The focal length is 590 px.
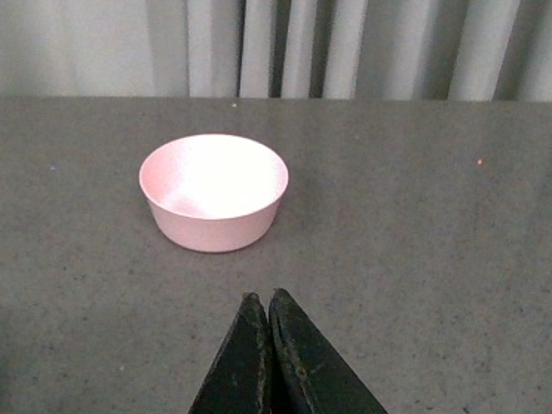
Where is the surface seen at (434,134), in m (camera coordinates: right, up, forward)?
(0.168, 0.079, 0.651)

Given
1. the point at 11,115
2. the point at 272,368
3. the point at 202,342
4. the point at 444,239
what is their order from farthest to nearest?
1. the point at 11,115
2. the point at 444,239
3. the point at 202,342
4. the point at 272,368

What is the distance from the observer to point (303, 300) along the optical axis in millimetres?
433

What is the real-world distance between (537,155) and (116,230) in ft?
1.409

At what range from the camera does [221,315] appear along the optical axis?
41.5 centimetres

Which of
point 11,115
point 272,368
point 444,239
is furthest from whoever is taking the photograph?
point 11,115

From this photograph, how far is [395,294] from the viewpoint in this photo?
17.49 inches

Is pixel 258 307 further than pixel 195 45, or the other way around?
pixel 195 45

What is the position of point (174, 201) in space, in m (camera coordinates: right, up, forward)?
(-0.088, 0.005, 0.506)

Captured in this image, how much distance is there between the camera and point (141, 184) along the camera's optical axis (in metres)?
0.457

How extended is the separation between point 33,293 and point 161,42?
1.114 feet

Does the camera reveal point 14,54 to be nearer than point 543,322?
No

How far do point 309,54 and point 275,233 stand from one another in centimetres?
26.1

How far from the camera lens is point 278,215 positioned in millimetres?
511

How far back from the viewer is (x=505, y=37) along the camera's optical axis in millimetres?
665

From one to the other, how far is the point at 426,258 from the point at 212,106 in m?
0.313

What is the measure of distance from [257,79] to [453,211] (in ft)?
0.892

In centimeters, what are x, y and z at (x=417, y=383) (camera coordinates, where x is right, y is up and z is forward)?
(8.7, -10.9, 38.3)

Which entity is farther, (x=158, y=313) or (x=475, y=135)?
(x=475, y=135)

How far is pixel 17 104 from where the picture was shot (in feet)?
2.145

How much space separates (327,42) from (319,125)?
10.0 cm

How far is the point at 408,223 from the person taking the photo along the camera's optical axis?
51.6 cm

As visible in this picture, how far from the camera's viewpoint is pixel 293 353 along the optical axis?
0.083 m
